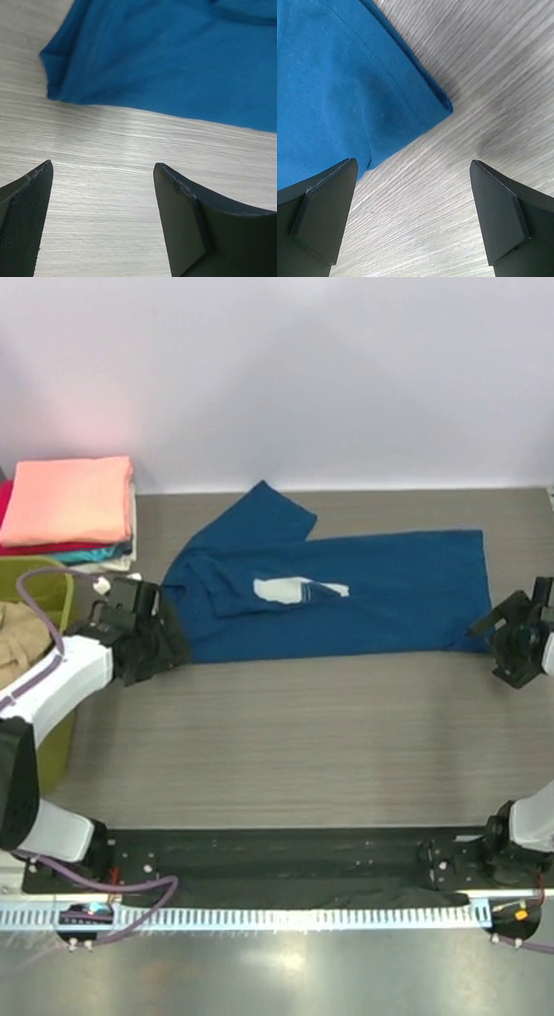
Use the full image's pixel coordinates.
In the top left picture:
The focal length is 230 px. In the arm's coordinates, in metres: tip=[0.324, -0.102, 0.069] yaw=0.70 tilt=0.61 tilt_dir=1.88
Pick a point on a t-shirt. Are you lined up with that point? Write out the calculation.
T-shirt: pixel (173, 58)
Spot straight below the gripper: (89, 140)
Gap right in the picture ≈ 0.072 m
Gap up in the picture ≈ 0.070 m
Picture right, in the arm's axes = (cos(yaw), sin(yaw)) = (cos(0.70), sin(0.70)) = (0.765, 0.644)
Picture up, in the arm's axes = (-sin(yaw), cos(yaw)) = (-0.644, 0.765)
Move = gap right × picture right + gap up × picture up = 0.072 × (0.765, 0.644) + 0.070 × (-0.644, 0.765) = (0.010, 0.100) m
New position = tip + move = (0.324, -0.102) + (0.010, 0.100) = (0.334, -0.002) m
Distance to move = √(0.010² + 0.100²) = 0.100 m
Lined up (within 0.02 m)? 0.100 ≥ 0.02, so no
